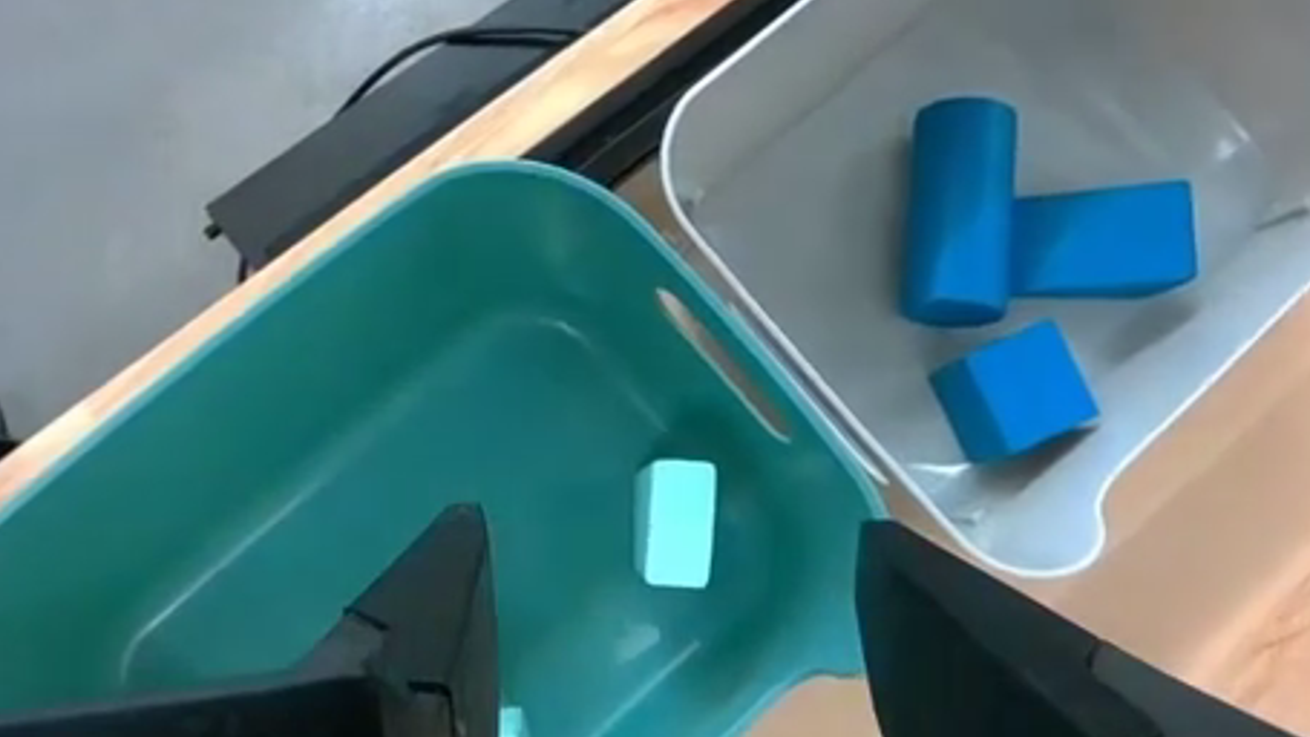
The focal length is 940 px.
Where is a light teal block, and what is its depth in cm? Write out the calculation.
Location: (675, 487)
Opposite edges: (676, 462), (676, 585)
Size in the image = 585 − 462 = 123 px
True size ≈ 2.9 cm
Distance from the camera = focal length × true size / size in the image = 940 × 2.9 / 123 = 22.2 cm
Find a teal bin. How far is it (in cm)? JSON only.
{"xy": [496, 355], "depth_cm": 27.7}
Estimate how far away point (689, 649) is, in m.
0.273
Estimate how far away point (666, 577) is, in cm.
21.6
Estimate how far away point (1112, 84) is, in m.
0.304
